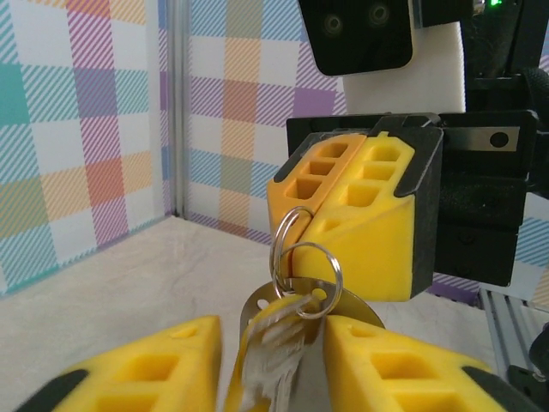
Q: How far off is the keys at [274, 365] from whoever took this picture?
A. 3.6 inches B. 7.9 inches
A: A
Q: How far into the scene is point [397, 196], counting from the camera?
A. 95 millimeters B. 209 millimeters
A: A
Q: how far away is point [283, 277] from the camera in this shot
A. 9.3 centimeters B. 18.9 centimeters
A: A
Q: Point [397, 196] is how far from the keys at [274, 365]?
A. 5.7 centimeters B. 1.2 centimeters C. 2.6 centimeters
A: A
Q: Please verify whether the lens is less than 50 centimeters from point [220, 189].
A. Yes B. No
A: B
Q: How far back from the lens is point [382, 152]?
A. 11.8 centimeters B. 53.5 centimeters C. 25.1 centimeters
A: A
